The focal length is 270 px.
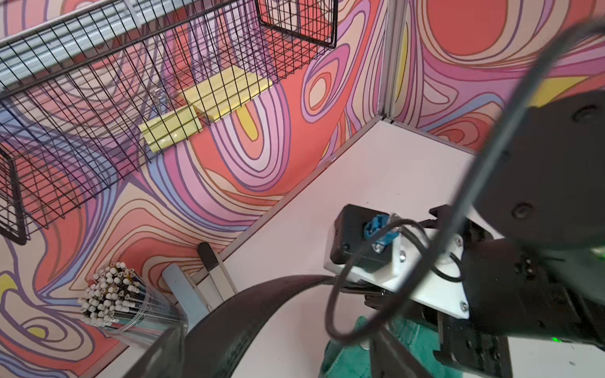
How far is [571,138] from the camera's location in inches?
4.12

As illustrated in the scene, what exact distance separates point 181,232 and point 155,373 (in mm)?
484

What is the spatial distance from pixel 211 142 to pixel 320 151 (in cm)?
33.4

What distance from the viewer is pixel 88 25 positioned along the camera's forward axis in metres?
0.26

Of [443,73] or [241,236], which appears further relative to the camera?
[443,73]

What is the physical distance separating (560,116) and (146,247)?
1.776ft

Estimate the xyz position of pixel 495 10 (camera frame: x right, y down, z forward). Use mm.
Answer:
(372, -326, 567)

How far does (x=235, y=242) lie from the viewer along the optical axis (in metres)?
0.62

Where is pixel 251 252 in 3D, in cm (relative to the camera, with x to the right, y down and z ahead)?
(-11.6, 13.3, 58.1)

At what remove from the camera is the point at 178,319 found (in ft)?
1.51

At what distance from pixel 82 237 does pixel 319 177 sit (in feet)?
1.69

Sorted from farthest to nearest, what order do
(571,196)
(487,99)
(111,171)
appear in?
(487,99), (111,171), (571,196)

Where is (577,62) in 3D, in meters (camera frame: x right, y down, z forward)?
(0.484, -0.210, 0.532)

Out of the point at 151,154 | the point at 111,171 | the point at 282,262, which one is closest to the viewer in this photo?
the point at 111,171

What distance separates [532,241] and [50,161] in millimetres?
464

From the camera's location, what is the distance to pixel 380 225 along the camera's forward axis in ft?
0.55

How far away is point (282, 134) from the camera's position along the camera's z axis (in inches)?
23.94

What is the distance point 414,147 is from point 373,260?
2.083 ft

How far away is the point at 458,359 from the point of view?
0.565 ft

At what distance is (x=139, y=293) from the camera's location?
1.204 feet

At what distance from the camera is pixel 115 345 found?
484 mm

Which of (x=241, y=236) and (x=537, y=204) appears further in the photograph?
(x=241, y=236)

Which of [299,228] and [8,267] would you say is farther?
[299,228]
